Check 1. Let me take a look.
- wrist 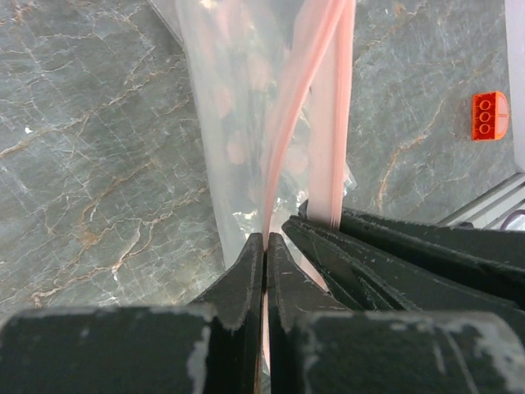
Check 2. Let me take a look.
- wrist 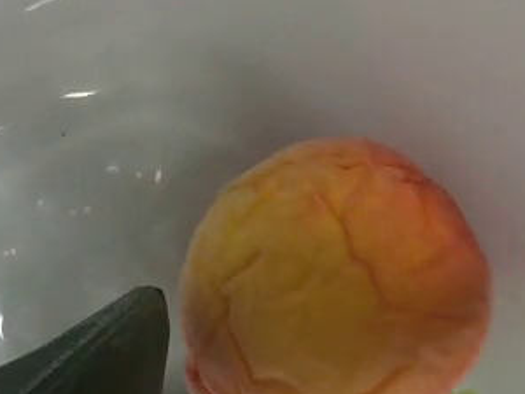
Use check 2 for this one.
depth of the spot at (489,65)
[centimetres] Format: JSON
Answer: {"result_cm": 10.4}
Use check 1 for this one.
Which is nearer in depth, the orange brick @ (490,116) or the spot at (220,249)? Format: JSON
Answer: {"result": "spot at (220,249)"}
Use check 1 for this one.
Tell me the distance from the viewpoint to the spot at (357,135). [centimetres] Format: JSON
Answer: {"result_cm": 36.9}
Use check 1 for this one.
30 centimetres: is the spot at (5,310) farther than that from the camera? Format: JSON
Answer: {"result": false}
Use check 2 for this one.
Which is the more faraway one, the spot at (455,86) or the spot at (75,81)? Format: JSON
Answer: {"result": "spot at (75,81)"}
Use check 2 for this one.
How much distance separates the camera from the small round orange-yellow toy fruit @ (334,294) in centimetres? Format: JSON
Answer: {"result_cm": 13.5}
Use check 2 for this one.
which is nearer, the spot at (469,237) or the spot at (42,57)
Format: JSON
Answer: {"result": "spot at (469,237)"}
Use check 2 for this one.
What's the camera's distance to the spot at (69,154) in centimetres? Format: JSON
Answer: {"result_cm": 18.5}
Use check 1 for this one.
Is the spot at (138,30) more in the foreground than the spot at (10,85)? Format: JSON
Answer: {"result": false}
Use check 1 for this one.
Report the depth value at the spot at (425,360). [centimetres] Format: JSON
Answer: {"result_cm": 3.2}
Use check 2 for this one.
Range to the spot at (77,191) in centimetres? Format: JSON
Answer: {"result_cm": 18.5}
